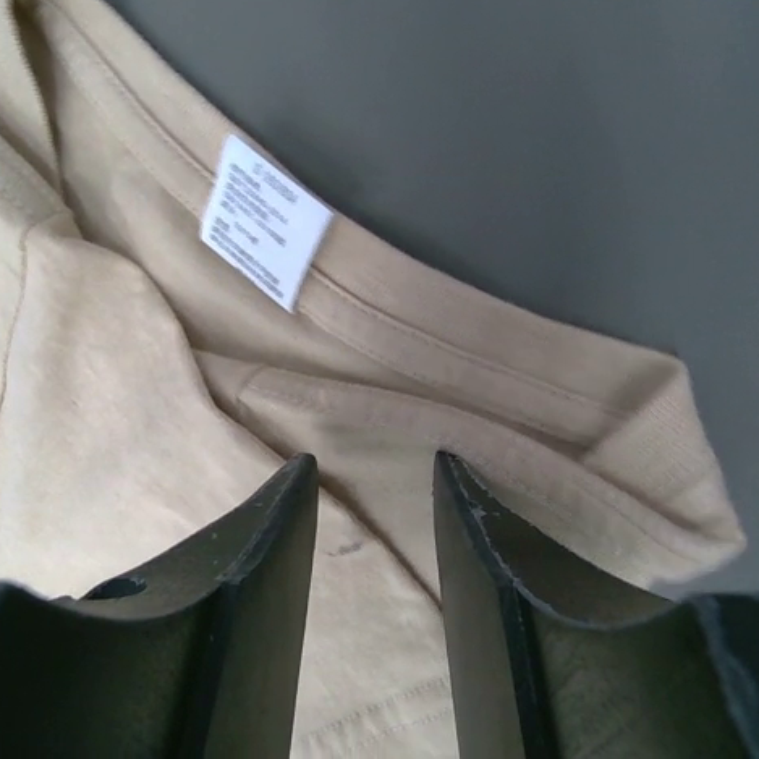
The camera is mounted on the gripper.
(1) Along the gripper's pointing direction, how far is the fingertip plane from the white label at (266, 219)?
A: 3.4cm
B: 6.0cm
C: 10.4cm
Solution: A
(2) How far off is the tan cloth at (114, 387) from the hand's fingertips?
A: 5.5cm
B: 7.7cm
Solution: B
(3) Please say if the white label at (266, 219) is on the left or right of the tool.
A: right
B: left
Solution: B
